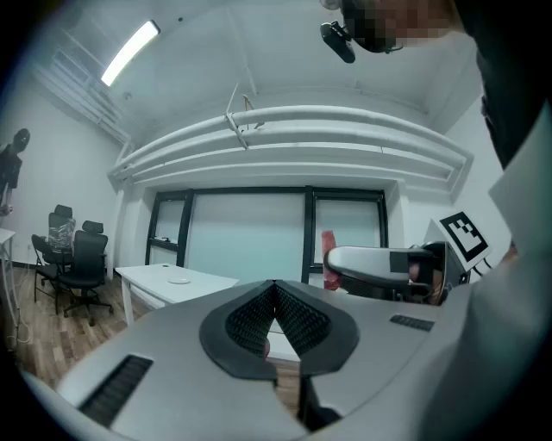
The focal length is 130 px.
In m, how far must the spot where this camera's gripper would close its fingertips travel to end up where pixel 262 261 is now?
1.397

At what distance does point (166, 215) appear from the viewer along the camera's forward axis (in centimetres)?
181.6

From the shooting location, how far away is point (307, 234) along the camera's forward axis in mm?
1327

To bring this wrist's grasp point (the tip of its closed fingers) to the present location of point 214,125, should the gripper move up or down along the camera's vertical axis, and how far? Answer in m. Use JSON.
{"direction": "up", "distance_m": 0.802}

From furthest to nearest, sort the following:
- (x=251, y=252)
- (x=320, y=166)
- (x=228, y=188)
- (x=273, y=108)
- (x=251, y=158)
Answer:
(x=228, y=188)
(x=251, y=252)
(x=251, y=158)
(x=320, y=166)
(x=273, y=108)

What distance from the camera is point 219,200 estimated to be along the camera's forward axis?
5.496 ft

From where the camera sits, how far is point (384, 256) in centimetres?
9.3

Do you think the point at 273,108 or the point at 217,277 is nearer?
the point at 273,108

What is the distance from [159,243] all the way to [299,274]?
2182 millimetres

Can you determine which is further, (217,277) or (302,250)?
(302,250)

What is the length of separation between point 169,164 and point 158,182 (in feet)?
1.403

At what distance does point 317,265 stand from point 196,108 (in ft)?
9.877

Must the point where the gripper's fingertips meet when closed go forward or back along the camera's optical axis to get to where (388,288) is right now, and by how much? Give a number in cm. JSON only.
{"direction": "back", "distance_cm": 2.5}

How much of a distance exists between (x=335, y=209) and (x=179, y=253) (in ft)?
6.835

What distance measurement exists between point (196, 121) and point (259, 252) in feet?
7.481

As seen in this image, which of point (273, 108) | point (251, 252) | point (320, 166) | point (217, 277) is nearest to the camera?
point (273, 108)

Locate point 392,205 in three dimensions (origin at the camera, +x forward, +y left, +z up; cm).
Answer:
(112.6, -125.0, 13.9)

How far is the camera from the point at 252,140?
1052mm

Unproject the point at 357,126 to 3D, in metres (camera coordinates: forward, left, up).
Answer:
(1.038, -0.825, 0.942)

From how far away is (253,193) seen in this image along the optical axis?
160.3 cm

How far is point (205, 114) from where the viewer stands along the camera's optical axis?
5.255 feet

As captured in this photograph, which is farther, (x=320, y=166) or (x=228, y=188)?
(x=228, y=188)

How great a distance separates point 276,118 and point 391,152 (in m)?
1.153

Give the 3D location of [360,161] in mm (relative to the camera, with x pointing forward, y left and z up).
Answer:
(1115, -836, 570)

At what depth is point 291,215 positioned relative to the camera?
4.833 feet

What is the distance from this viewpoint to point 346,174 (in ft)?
3.674

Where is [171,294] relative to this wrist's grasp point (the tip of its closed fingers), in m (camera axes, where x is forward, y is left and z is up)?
(0.457, 0.616, -0.386)
